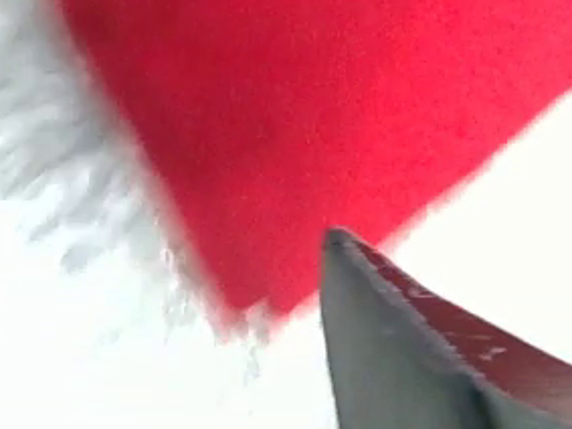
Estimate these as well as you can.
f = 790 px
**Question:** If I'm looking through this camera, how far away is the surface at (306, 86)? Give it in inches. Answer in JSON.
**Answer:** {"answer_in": 9.4}

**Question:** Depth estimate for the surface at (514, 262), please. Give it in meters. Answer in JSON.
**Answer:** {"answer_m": 0.307}

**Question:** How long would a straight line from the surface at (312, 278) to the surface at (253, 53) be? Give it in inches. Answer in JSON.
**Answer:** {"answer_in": 2.9}

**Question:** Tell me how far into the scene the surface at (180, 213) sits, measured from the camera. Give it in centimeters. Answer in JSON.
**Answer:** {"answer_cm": 23.7}

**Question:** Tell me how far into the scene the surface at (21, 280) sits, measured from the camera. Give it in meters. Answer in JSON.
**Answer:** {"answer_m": 0.222}

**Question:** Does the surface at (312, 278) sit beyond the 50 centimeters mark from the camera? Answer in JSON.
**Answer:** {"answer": false}

